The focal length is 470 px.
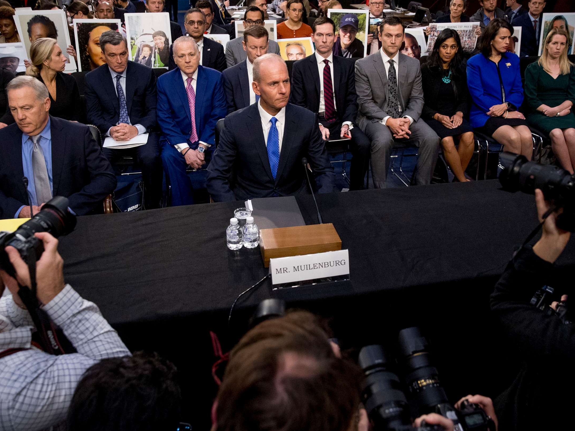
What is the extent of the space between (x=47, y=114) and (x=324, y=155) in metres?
1.60

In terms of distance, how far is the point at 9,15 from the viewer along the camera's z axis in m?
4.82

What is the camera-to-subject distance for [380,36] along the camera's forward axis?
424 cm

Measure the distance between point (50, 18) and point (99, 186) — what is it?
302 centimetres

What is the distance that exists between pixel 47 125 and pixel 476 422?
8.36ft

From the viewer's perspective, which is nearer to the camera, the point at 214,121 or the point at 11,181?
the point at 11,181

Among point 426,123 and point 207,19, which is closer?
point 426,123

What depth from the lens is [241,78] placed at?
13.0 feet

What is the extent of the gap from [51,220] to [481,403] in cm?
135

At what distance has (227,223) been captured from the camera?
215cm

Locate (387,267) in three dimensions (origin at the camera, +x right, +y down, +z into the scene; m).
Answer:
(0.39, 0.20, 1.84)

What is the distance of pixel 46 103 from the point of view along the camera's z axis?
2.60 metres

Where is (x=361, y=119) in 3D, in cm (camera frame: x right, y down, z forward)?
(64, -84, 410)

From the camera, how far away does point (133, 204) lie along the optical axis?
154 inches

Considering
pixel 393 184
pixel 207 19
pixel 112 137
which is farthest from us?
pixel 207 19

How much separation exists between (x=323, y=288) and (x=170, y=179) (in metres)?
2.23

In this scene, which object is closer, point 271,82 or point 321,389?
point 321,389

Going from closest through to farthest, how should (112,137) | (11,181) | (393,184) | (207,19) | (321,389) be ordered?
1. (321,389)
2. (11,181)
3. (112,137)
4. (393,184)
5. (207,19)

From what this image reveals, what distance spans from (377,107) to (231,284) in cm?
272

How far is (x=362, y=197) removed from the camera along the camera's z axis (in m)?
2.38

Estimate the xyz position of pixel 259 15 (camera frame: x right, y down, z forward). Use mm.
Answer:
(-289, -2051, 4870)

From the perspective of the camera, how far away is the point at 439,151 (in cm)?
424

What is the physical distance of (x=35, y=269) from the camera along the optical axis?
1245mm
